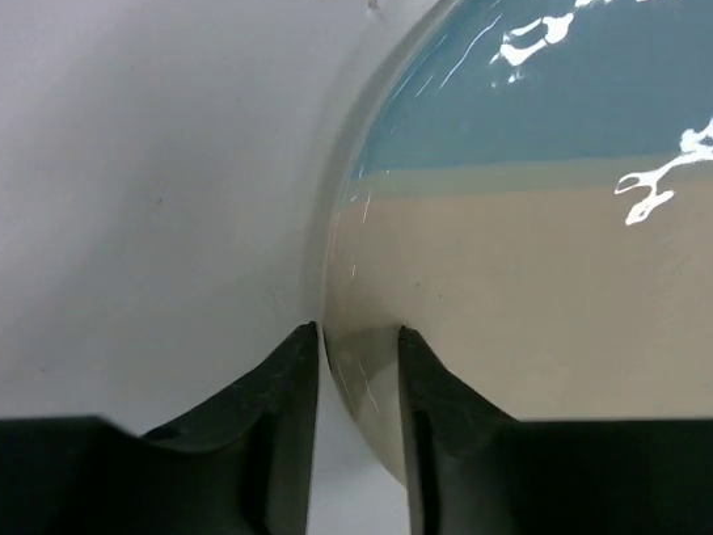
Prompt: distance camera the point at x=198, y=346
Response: About 14.8 cm.

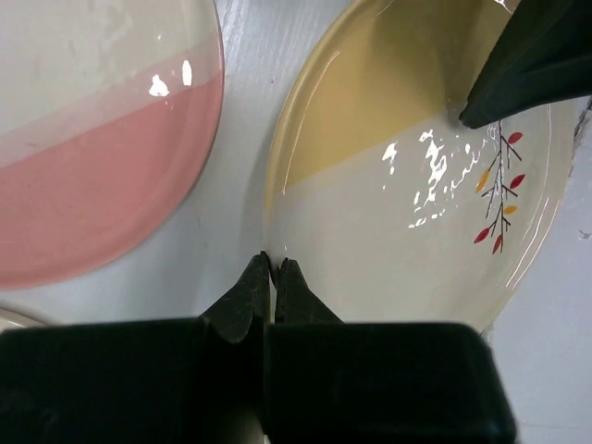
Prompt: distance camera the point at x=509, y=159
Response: About 20.7 cm.

